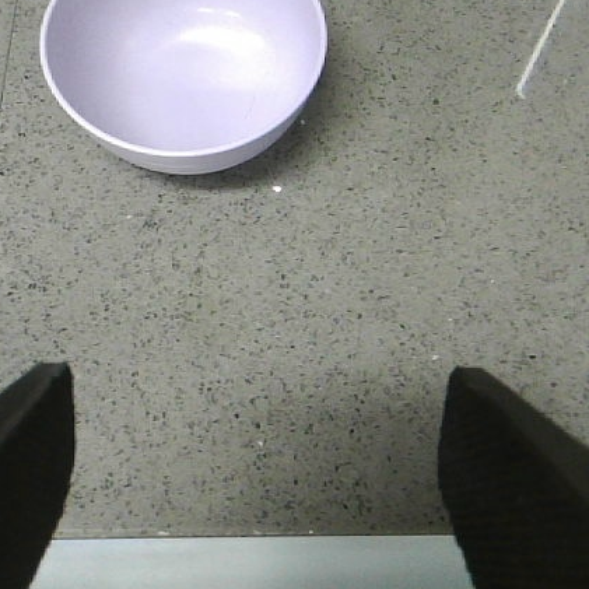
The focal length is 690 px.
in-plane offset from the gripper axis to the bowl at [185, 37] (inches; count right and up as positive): -1.5, 1.5
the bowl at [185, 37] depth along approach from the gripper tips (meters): 0.289
